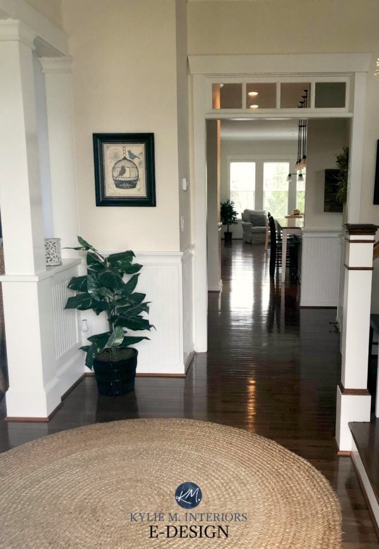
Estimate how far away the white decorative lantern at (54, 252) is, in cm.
364.1
